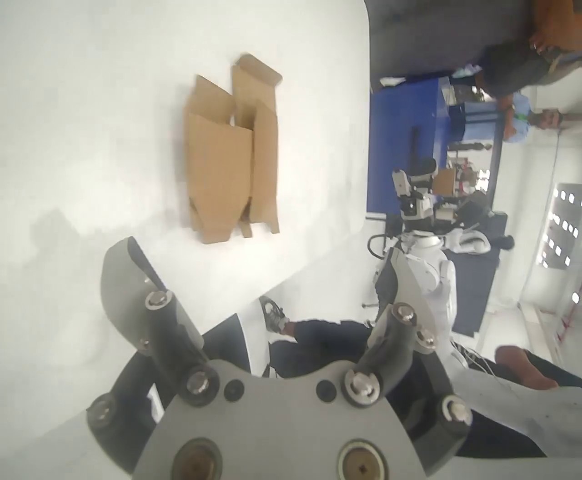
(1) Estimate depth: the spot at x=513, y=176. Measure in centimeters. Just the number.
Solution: 470.8
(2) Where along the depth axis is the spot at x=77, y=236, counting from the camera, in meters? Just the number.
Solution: 0.168
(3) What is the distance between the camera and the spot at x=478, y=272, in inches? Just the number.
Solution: 139.1
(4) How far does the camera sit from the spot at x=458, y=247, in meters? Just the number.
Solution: 2.627
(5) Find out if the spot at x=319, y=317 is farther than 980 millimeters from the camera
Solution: Yes
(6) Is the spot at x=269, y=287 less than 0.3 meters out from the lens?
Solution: No
